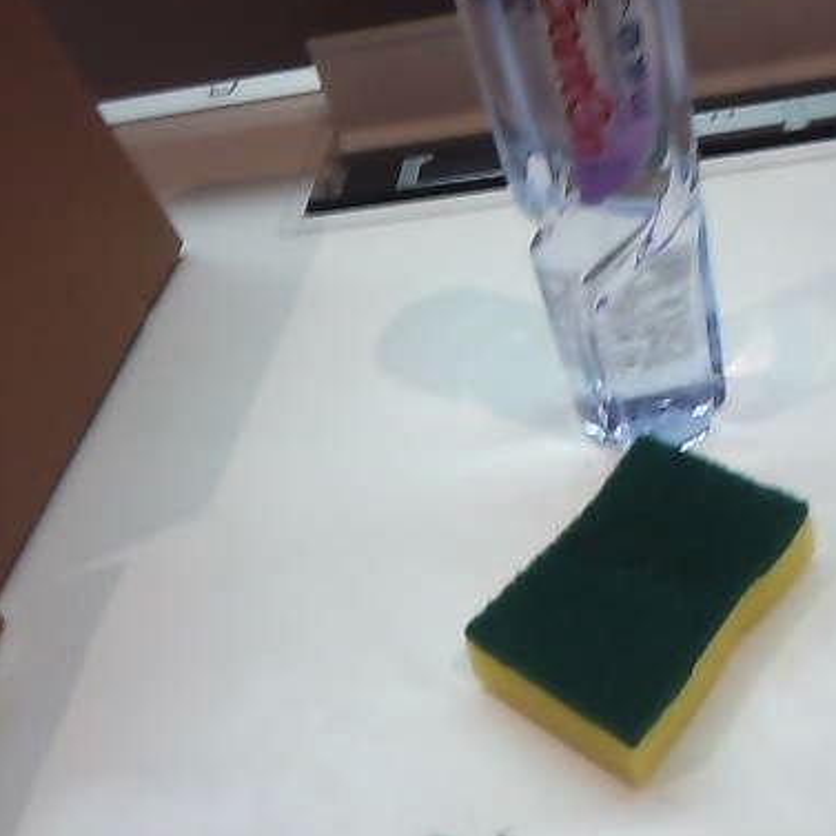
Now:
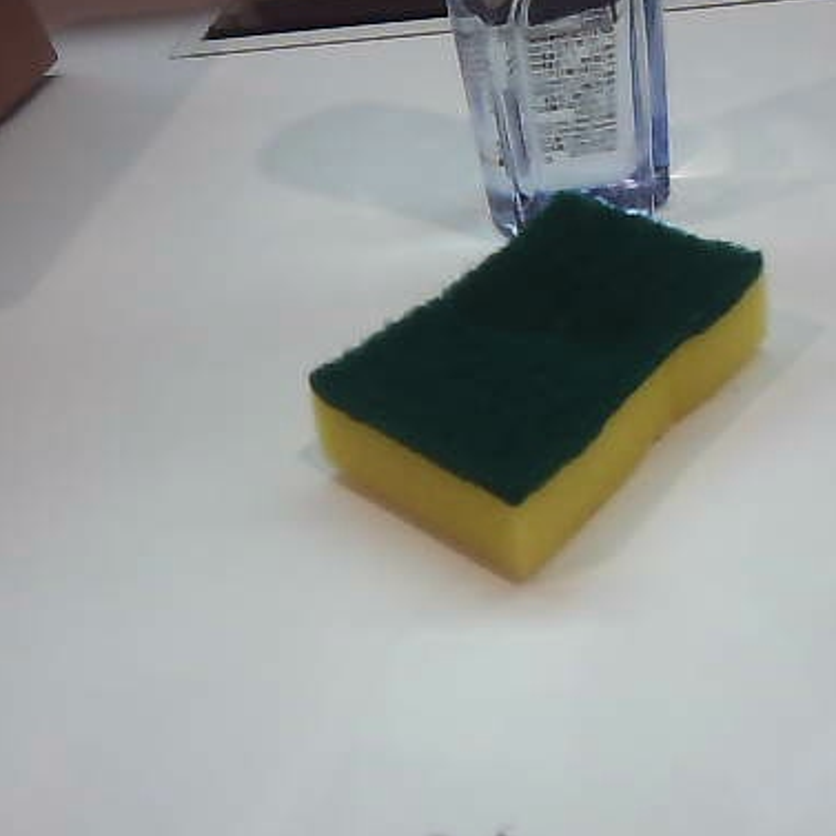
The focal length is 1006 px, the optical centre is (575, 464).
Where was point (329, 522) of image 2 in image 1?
[484, 732]
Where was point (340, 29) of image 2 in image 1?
[425, 202]
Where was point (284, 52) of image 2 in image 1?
[378, 228]
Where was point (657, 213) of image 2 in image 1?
[718, 419]
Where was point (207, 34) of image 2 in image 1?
[308, 206]
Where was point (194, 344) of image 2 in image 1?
[352, 557]
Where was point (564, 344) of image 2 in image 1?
[656, 590]
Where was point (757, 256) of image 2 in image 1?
[803, 504]
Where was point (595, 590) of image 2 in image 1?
[694, 795]
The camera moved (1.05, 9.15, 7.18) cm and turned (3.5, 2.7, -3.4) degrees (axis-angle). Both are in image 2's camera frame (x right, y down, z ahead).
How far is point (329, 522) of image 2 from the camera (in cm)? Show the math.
Match in image 1: (484, 732)
Lens distortion: small
With the camera's turn undone = (484, 732) rotated by (-3.5, -2.7, 3.4) degrees = (416, 793)
Shift in y = 793 - 522 = 271 px
Pixels from centre = 793 - 464 = 329 px
Depth = (focal length · move down - pixels from centre · move ahead) / shift = (1006 · 9.15 - 329 · 7.18) / 271 = (9204.9 - 2362.22) / 271 = 6842.68 / 271 = 25.2 cm
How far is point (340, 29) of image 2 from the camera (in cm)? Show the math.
Match in image 1: (425, 202)
Lens distortion: small
With the camera's turn undone = (425, 202) rotated by (-3.5, -2.7, 3.4) degrees = (393, 255)
Shift in y = 255 - 29 = 226 px
Pixels from centre = 255 - 464 = -209 px
Depth = (focal length · move down - pixels from centre · move ahead) / shift = (1006 · 9.15 - (-209) · 7.18) / 226 = (9204.9 - (-1500.62)) / 226 = 10705.52 / 226 = 47.4 cm
